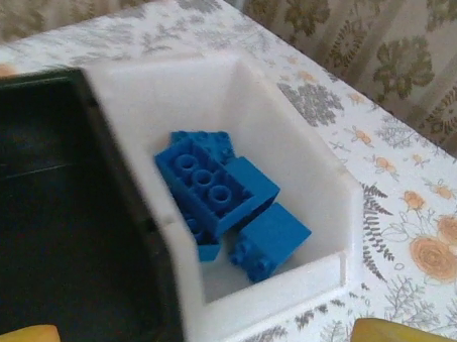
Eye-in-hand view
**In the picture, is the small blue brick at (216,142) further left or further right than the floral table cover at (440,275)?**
Left

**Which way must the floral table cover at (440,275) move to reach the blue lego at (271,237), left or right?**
Left

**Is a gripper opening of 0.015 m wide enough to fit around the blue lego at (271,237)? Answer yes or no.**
No

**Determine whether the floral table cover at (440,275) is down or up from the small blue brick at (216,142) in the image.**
Down

